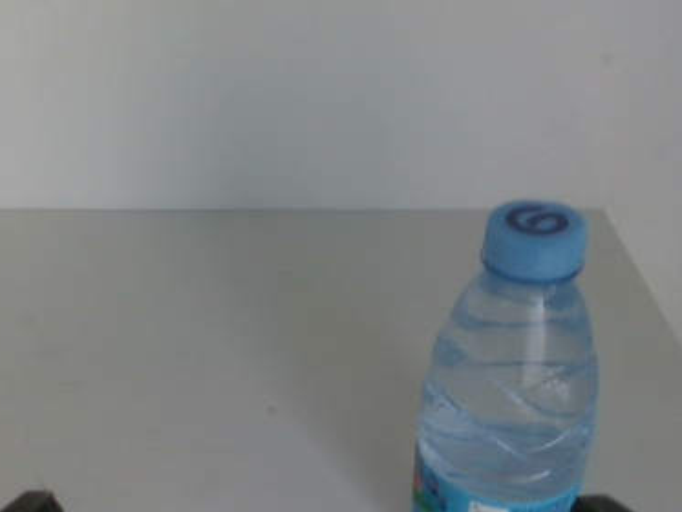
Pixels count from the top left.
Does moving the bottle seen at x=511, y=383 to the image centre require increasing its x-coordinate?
no
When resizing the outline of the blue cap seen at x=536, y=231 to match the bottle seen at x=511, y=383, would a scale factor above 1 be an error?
no
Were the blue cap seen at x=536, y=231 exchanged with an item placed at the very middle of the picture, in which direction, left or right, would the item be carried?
right
